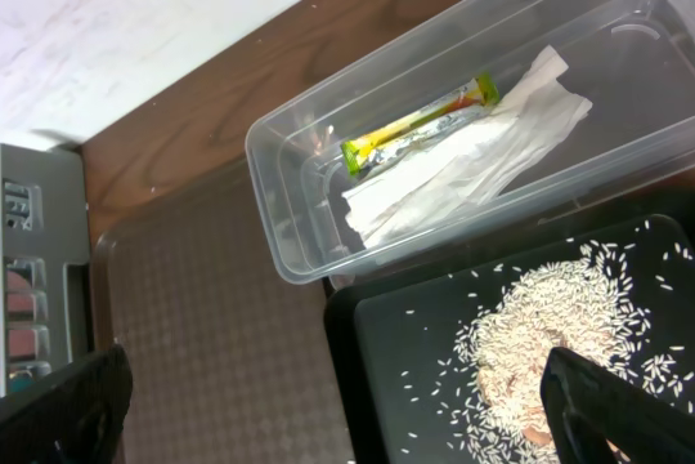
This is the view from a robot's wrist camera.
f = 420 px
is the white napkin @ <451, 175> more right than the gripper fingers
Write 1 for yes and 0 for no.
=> 1
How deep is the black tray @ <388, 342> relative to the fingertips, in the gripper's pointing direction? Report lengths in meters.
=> About 0.210 m.
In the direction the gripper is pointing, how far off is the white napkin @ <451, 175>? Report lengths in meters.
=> About 0.257 m along the axis.
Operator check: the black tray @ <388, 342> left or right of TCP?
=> Right!
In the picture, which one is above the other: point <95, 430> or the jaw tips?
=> In the picture, the jaw tips are above point <95, 430>.
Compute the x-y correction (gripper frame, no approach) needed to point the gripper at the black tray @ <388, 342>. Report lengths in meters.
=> You'd move 0.047 m to the right and 0.161 m down.
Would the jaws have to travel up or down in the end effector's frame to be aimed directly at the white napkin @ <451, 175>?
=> It's down.
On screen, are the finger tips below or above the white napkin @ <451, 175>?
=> The finger tips appear below the white napkin @ <451, 175> in the image.
